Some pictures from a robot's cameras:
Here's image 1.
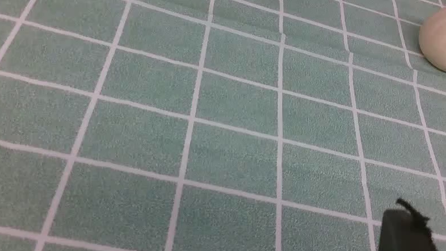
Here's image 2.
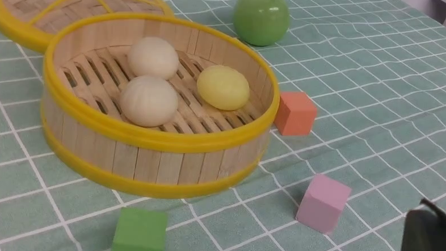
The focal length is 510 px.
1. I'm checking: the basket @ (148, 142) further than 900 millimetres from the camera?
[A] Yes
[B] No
B
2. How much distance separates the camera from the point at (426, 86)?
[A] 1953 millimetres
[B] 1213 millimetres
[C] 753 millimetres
C
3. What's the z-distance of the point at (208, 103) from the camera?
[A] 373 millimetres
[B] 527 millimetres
B
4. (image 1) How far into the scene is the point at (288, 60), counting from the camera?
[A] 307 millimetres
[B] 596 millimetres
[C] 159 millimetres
A
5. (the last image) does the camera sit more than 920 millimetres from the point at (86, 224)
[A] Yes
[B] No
B
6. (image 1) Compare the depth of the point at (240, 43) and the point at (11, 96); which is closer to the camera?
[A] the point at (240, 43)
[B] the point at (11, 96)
B
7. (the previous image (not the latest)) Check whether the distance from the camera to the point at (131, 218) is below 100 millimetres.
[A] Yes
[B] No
B
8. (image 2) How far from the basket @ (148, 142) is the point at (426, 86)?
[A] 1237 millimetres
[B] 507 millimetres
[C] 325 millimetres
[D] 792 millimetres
B
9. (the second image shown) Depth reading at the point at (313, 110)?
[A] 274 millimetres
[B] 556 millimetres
B
